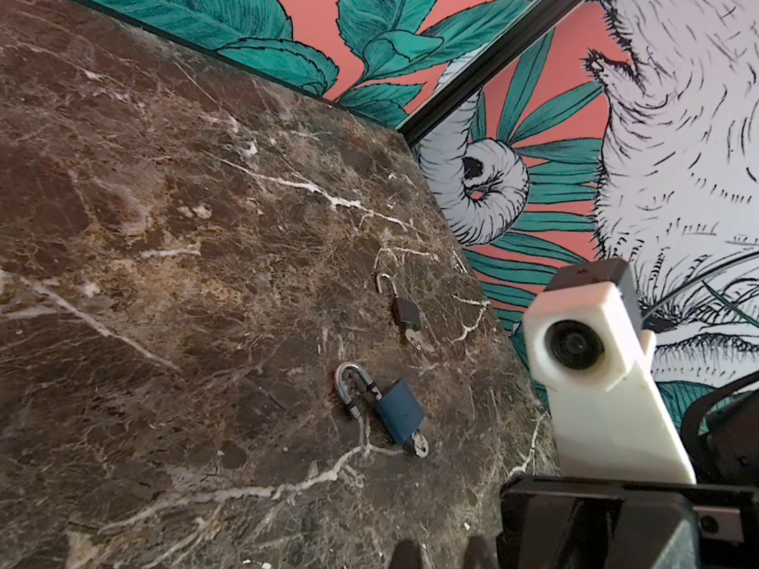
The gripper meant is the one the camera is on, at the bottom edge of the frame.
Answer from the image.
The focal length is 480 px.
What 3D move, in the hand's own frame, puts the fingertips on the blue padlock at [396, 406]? left: 0.039 meters / down: 0.181 meters / forward: 0.266 meters
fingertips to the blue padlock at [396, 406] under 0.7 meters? yep
